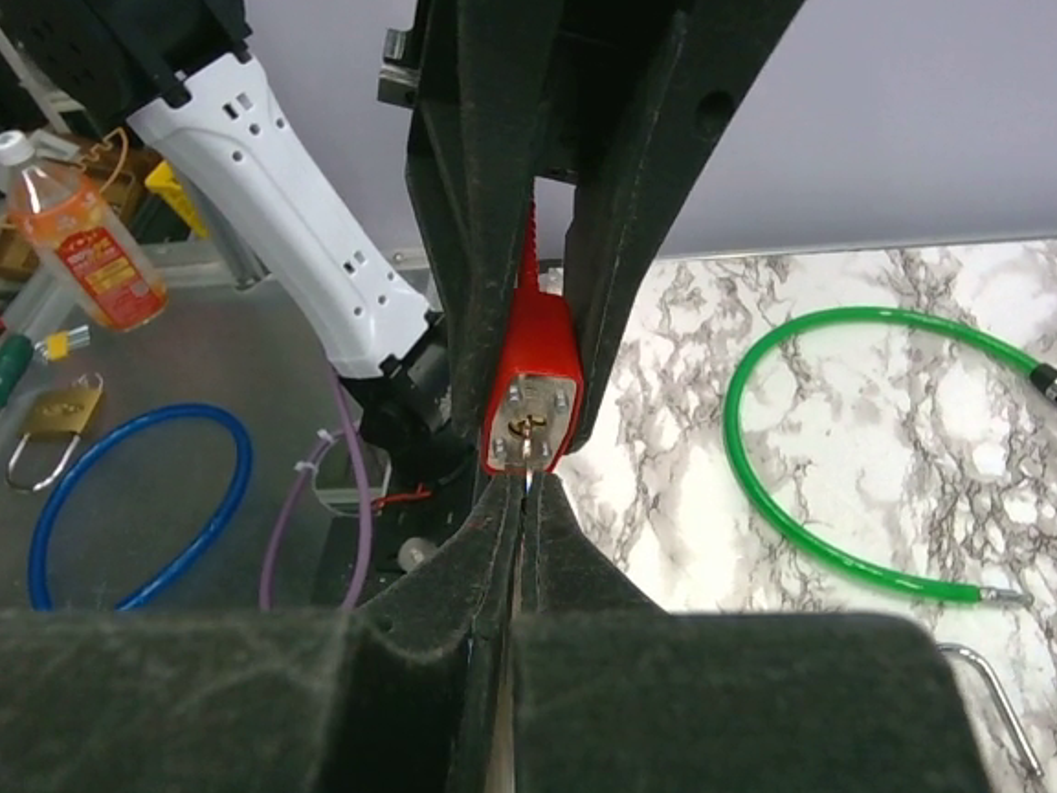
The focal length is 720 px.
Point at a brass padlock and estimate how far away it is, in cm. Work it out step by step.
Position in the image: (63, 413)
Endpoints: (18, 491), (82, 378)
Span in pixels = √((82 − 18)² + (491 − 378)²) = 130 px
Actual span ≈ 12.3 cm
Distance = focal length × actual span / span in pixels = 720 × 12.3 / 130 = 68.1 cm
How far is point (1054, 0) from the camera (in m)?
0.57
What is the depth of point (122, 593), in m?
0.55
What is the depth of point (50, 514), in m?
0.61
